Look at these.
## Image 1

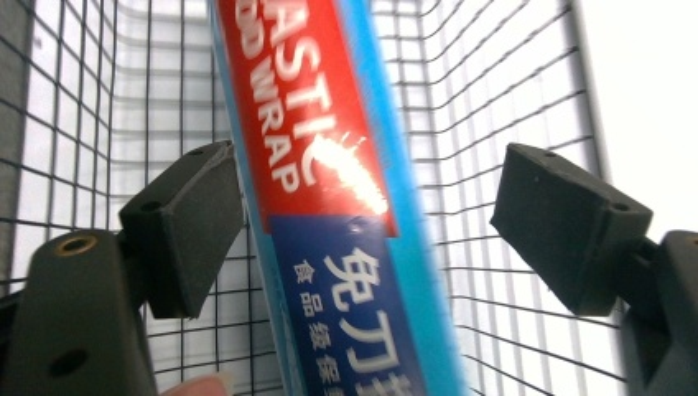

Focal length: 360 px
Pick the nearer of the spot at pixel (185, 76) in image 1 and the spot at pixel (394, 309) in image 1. The spot at pixel (394, 309) in image 1.
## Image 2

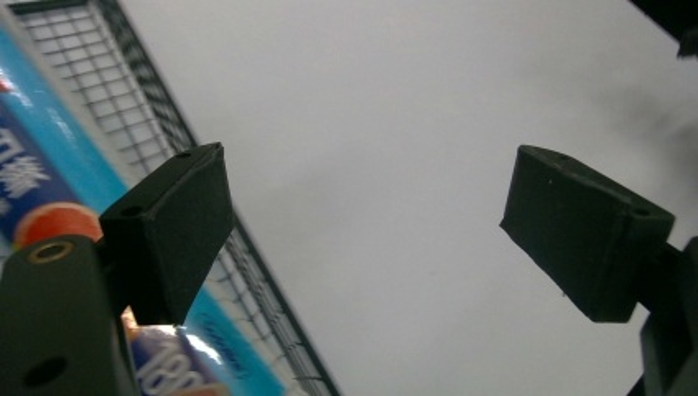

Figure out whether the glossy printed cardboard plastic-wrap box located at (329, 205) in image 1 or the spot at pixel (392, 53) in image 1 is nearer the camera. The glossy printed cardboard plastic-wrap box located at (329, 205) in image 1.
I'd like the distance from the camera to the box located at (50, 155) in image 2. Approximately 14.7 centimetres.
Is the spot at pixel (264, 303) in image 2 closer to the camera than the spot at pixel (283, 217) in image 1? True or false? False.
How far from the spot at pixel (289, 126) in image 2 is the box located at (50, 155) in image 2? Approximately 14.1 centimetres.
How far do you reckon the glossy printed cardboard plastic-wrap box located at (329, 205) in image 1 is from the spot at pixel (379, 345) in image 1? Approximately 3.8 centimetres.
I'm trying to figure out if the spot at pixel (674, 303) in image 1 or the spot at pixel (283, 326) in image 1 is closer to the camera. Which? The spot at pixel (674, 303) in image 1.
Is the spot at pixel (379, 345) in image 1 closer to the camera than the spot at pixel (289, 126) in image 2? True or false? True.
